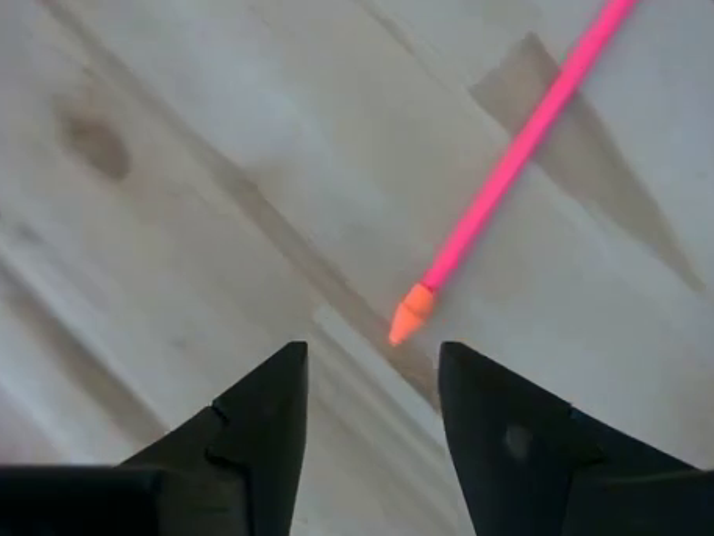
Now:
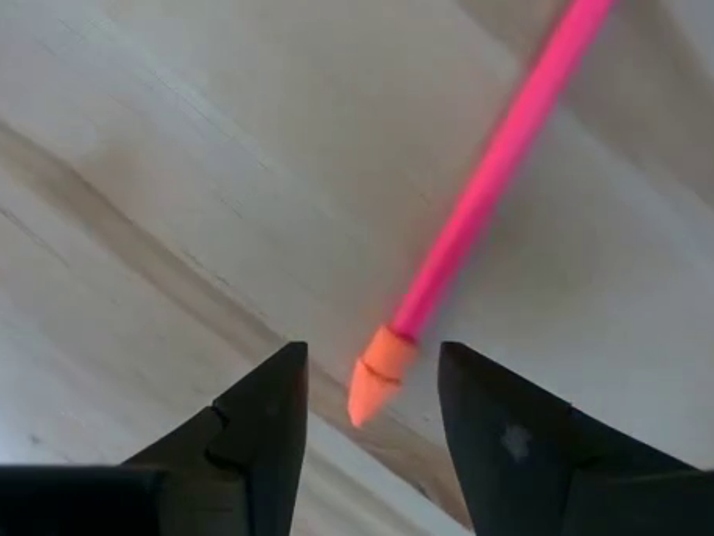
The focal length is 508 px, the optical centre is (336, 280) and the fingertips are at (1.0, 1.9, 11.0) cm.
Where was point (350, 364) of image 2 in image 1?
[394, 307]
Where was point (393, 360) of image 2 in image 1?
[424, 304]
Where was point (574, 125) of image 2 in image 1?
[542, 176]
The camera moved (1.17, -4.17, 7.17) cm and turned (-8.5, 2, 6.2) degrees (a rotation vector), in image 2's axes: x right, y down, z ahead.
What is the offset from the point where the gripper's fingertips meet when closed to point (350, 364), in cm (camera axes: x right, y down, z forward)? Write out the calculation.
Same point in image 1: (394, 307)
Lens distortion: small
With the camera's turn undone = (394, 307) rotated by (8.5, -2, -6.2) degrees = (375, 226)
Shift in y = 226 - 364 = -138 px
Pixels from centre = 226 - 280 = -54 px
Depth = (focal length * move down - pixels from centre * move ahead) / shift = (508 * (-4.17) - (-54) * 7.17) / (-138) = (-2118.36 - (-387.18)) / (-138) = -1731.18 / (-138) = 12.5 cm
Right of the camera = (x - centre x) * depth / focal length = (350 - 336) * 12.5 / 508 = 0.3 cm
Down from the camera = (y - centre y) * depth / focal length = (364 - 280) * 12.5 / 508 = 2.1 cm
Offset = (right, down, depth) - fingertips = (0.3, 2.1, 12.5) - (1.0, 1.9, 11.0) = (-0.7, 0.2, 1.5) cm
Would closing now pinch that exact spot? maybe
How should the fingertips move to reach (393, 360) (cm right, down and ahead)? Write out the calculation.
Same point in image 1: (424, 304)
Lens distortion: small
With the camera's turn undone = (424, 304) rotated by (8.5, -2, -6.2) degrees = (404, 220)
Shift in y = 220 - 360 = -140 px
Pixels from centre = 220 - 280 = -60 px
Depth = (focal length * move down - pixels from centre * move ahead) / shift = (508 * (-4.17) - (-60) * 7.17) / (-140) = (-2118.36 - (-430.2)) / (-140) = -1688.16 / (-140) = 12.1 cm
Right of the camera = (x - centre x) * depth / focal length = (393 - 336) * 12.1 / 508 = 1.4 cm
Down from the camera = (y - centre y) * depth / focal length = (360 - 280) * 12.1 / 508 = 1.9 cm
Offset = (right, down, depth) - fingertips = (1.4, 1.9, 12.1) - (1.0, 1.9, 11.0) = (0.4, 0.0, 1.1) cm
Would closing now pinch that exact spot? maybe
